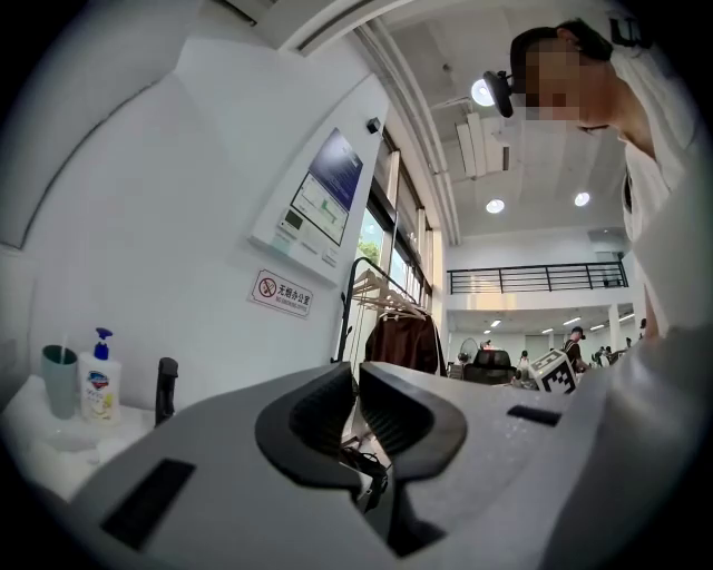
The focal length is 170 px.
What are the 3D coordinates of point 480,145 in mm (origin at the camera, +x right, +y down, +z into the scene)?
(2959, -3166, 2708)

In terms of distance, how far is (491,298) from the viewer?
4.231 metres

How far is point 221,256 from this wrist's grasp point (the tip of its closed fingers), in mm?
516

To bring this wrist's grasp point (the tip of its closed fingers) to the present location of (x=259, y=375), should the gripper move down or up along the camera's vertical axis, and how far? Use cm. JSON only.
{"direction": "down", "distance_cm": 26.6}

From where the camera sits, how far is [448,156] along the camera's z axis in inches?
132.07

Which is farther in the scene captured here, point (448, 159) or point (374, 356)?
point (448, 159)

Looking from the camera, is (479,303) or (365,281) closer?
(365,281)

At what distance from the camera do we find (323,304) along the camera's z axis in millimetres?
738

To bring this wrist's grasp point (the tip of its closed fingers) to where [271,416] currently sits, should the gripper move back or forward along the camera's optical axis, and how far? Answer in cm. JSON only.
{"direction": "back", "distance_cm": 6.3}

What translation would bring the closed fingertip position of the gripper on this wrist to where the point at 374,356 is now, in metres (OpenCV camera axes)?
(0.162, 0.573, 1.184)

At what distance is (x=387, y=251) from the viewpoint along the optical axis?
79.07 inches

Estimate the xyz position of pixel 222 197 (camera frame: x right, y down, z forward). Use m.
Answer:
(-0.404, -0.254, 0.405)

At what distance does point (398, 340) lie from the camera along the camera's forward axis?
1.230 meters

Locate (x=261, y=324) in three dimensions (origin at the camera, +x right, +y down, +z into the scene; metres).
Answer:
(-0.309, 0.148, 0.508)

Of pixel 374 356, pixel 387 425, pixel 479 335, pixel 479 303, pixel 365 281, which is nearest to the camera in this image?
pixel 387 425

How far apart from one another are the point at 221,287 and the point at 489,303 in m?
5.919

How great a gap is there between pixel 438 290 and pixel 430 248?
50.89 inches

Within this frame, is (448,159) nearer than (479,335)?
Yes

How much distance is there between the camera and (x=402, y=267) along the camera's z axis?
2.532 m

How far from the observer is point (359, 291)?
3.342ft

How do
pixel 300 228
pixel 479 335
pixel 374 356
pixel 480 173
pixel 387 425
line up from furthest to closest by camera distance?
pixel 479 335, pixel 480 173, pixel 374 356, pixel 300 228, pixel 387 425

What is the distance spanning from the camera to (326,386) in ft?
0.244

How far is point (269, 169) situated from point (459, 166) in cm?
499.8

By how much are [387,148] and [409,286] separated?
274.8 centimetres

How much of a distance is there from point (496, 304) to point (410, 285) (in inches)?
141.10

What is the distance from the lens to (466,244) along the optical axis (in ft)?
16.939

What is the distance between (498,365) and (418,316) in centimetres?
105.4
